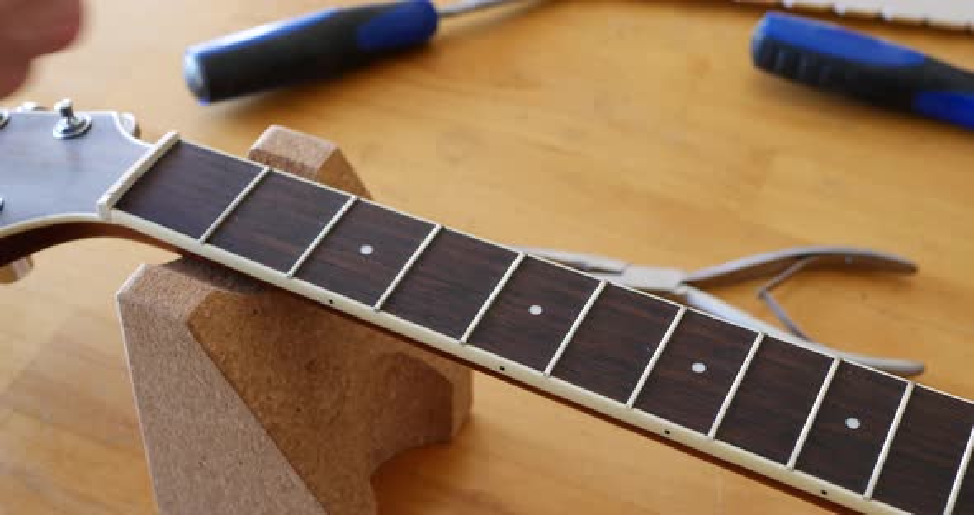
Query: Which object lies further away from the lens, the pliers or the fret wire near (888, 443)? Use a full sentence.
Result: Of the pair the pliers and the fret wire near (888, 443), the one farther out is the pliers.
